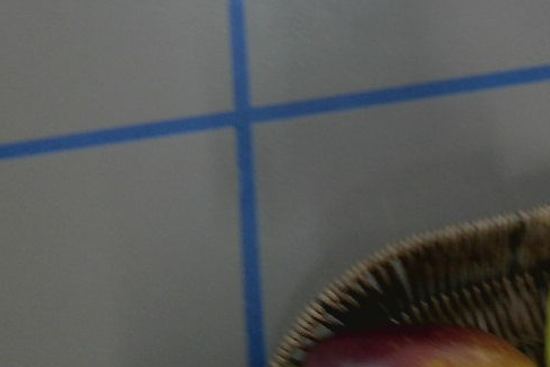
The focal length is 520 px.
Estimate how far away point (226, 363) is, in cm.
28.6
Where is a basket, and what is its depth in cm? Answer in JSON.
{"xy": [482, 274], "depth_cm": 27.8}
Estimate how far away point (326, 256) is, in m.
0.297
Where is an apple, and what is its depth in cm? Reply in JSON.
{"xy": [421, 352], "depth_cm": 22.8}
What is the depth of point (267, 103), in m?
0.319
